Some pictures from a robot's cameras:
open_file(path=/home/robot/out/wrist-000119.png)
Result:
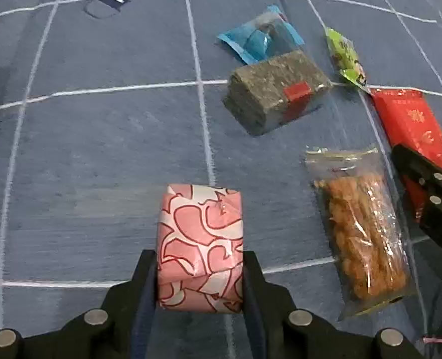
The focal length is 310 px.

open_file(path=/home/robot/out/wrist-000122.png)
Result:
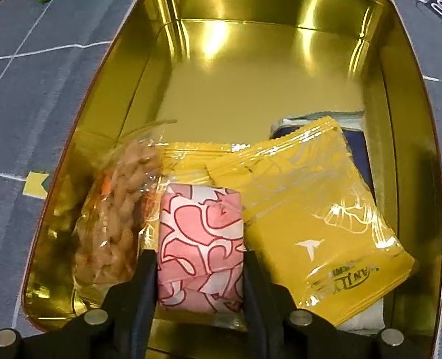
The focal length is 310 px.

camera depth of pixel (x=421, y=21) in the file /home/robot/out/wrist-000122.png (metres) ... 0.223
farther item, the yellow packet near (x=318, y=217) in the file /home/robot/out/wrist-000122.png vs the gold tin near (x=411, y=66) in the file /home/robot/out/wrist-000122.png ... gold tin
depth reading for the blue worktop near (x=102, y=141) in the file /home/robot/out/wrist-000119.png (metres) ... 0.175
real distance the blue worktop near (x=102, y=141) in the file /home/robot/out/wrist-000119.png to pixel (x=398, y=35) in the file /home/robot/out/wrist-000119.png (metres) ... 0.310
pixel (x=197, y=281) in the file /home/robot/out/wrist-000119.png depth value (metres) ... 0.102
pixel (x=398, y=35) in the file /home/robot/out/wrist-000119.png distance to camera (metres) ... 0.266
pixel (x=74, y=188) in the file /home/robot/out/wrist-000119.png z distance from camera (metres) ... 0.161
